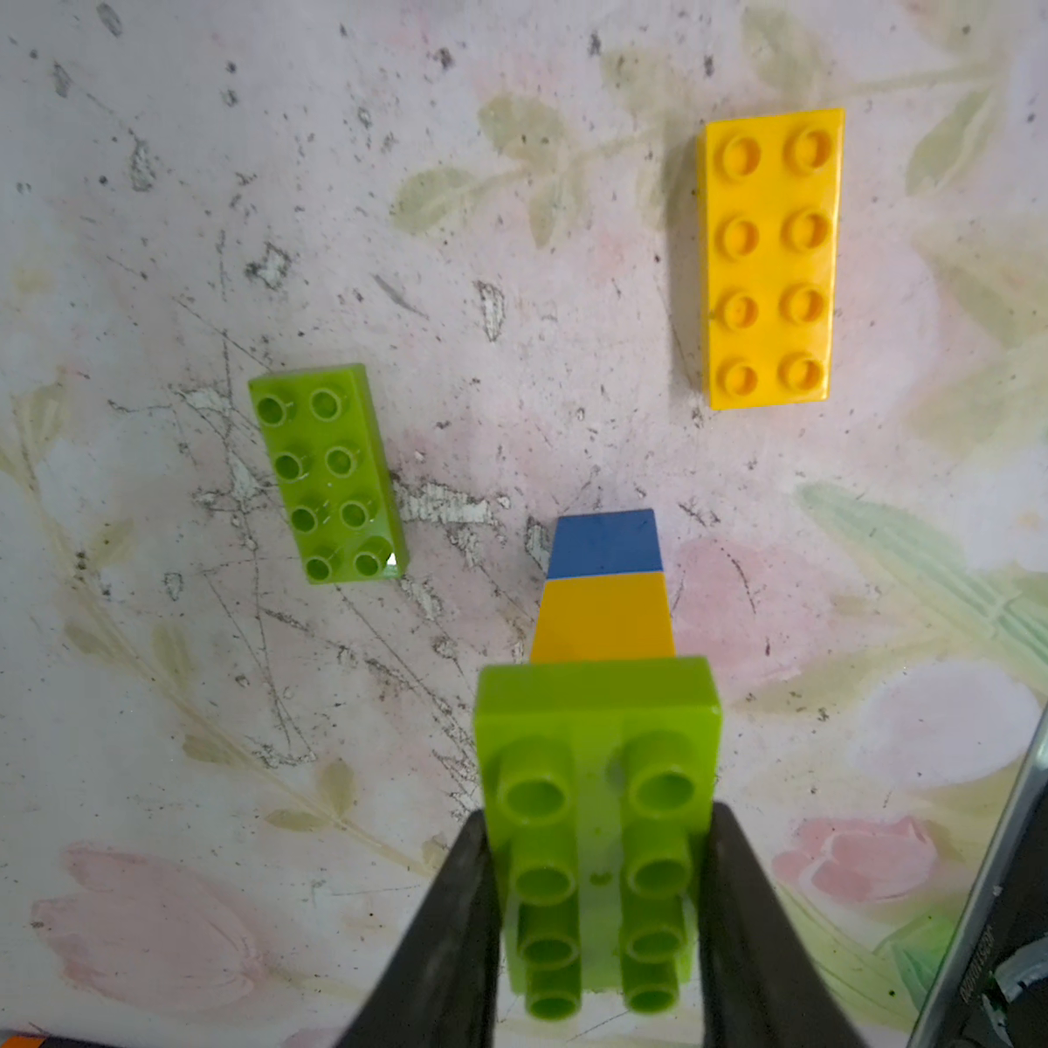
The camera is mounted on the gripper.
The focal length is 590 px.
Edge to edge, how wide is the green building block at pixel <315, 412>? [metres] 0.034 m
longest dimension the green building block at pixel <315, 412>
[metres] 0.062 m
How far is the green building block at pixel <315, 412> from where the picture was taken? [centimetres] 16.8 cm
